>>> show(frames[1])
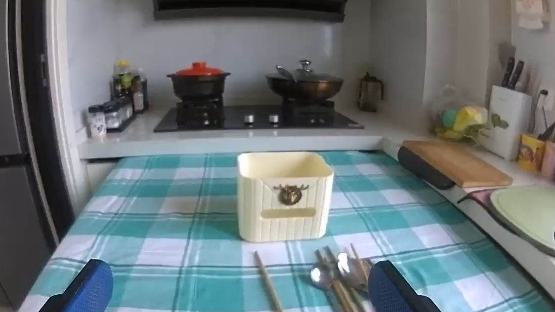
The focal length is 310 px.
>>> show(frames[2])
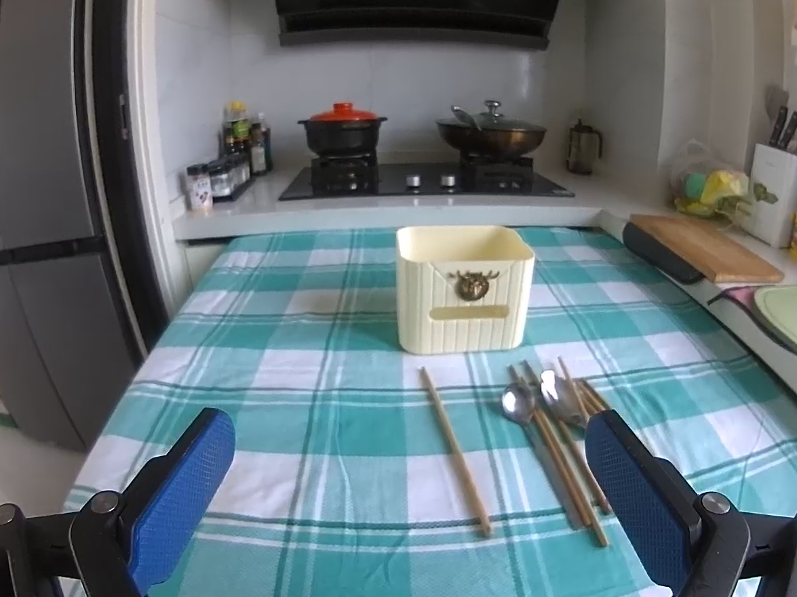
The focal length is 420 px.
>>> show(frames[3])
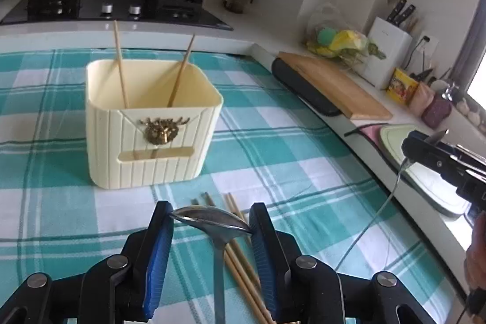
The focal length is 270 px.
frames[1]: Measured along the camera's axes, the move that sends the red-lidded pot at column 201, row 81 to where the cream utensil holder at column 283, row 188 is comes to 0.211 m right, 0.370 m down and 0.597 m back.
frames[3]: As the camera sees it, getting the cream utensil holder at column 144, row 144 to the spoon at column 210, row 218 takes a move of 0.076 m right, 0.032 m down and 0.186 m back.
